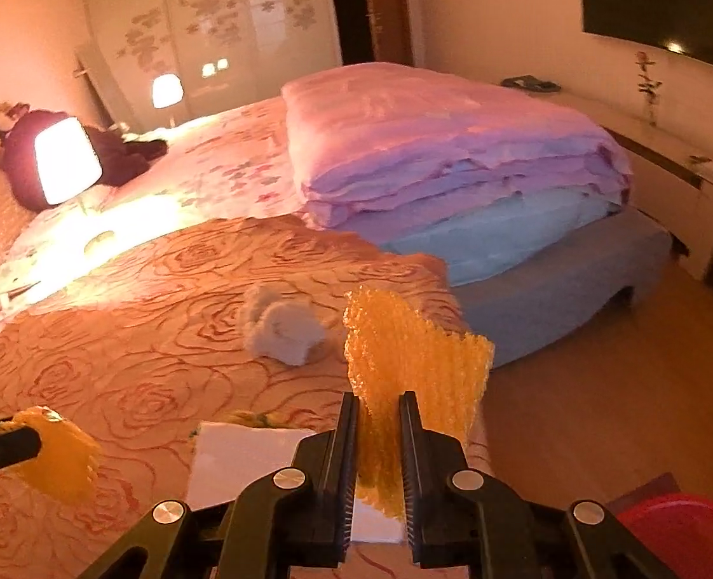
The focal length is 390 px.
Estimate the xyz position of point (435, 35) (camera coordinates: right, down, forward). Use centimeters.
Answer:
(78.5, -269.4, 344.1)

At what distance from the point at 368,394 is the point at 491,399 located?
0.890 metres

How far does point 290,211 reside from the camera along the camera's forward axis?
835 millimetres

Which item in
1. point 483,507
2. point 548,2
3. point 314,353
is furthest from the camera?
point 548,2

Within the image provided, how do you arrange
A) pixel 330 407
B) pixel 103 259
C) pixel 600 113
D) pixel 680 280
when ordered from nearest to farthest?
pixel 330 407 → pixel 103 259 → pixel 680 280 → pixel 600 113

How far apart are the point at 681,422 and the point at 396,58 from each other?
414.9 cm

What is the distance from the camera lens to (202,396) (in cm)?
28.5

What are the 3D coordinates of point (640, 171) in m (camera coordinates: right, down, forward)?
(1.158, -0.513, 1.252)

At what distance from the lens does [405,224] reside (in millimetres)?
788

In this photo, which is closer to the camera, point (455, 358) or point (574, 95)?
point (455, 358)

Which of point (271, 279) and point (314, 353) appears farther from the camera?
point (271, 279)

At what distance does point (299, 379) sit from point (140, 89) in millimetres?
3818

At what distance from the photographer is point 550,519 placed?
0.063 meters

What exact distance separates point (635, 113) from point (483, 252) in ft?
5.419

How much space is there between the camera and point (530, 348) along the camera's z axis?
96.1 centimetres

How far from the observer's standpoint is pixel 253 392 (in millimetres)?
284

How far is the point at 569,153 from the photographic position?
31.83 inches

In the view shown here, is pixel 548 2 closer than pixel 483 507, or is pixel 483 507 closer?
pixel 483 507

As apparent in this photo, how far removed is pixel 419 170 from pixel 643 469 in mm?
862

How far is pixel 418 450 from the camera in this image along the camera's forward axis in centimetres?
8.8

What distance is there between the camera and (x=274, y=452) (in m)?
0.202

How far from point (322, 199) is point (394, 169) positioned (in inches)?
6.15

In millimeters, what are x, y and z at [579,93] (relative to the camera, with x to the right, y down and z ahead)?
(1355, -1252, 1923)
